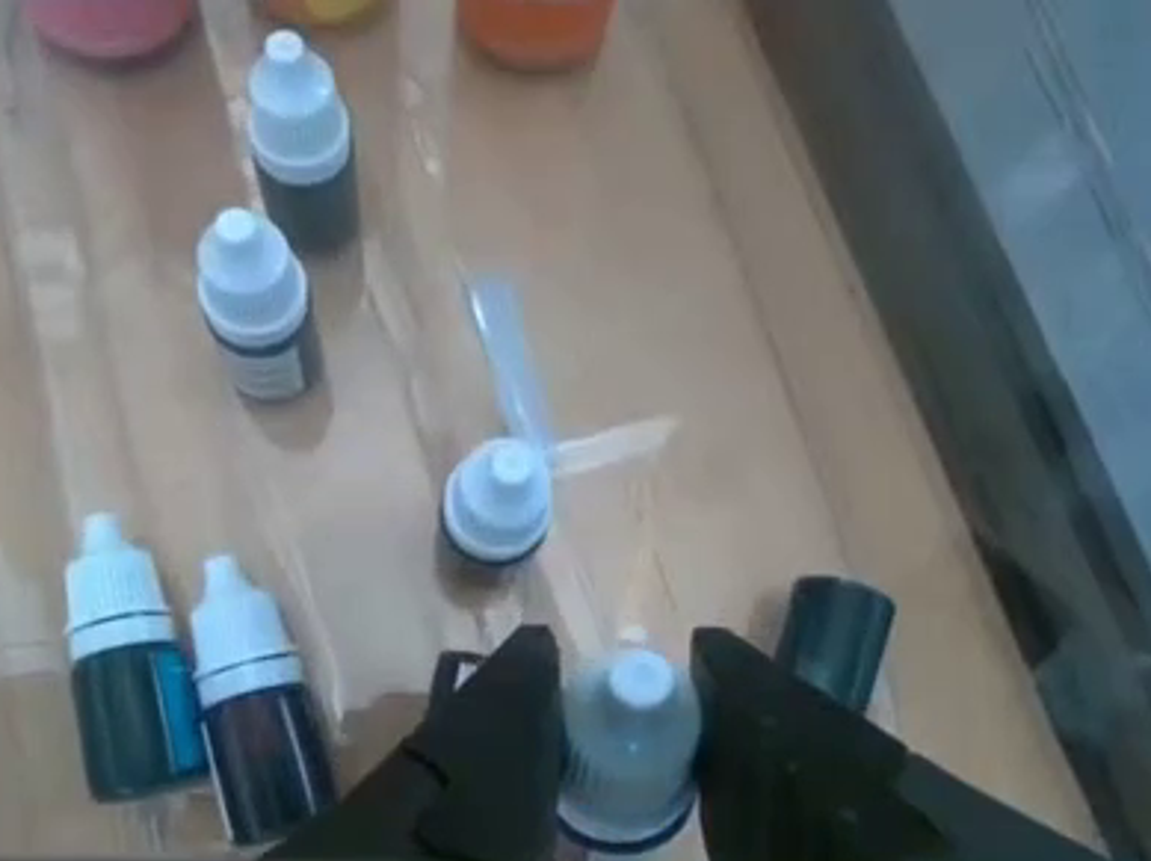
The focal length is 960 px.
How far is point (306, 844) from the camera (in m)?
0.060
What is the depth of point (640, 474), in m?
0.186
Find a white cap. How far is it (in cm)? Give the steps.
Pixel: (297, 116)
Edges: (250, 107), (344, 107)
Apparent size = 344 − 250 = 94 px
Physical size ≈ 1.5 cm
Depth = focal length × physical size / apparent size = 960 × 1.5 / 94 = 15.3 cm
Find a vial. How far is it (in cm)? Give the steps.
Pixel: (146, 753)
Edges: (71, 665), (176, 643)
Apparent size = √((176 − 71)² + (665 − 643)²) = 107 px
Physical size ≈ 1.6 cm
Depth = focal length × physical size / apparent size = 960 × 1.6 / 107 = 14.4 cm
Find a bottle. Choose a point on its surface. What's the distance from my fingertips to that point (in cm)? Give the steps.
Where the fingertips would meet: at (611, 695), depth ≈ 10.9 cm
Bottle: at (250, 676), depth ≈ 15.0 cm
Forward = object depth − fingertip depth = 15.0 − 10.9 = 4.1 cm
Right of the fingertips ≈ -5.3 cm
Down from the fingertips ≈ 0.4 cm
Straight-line distance = √(forward² + right² + down²) = √(4.1² + (-5.3)² + 0.4²) = 6.7 cm
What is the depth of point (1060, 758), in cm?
18.2
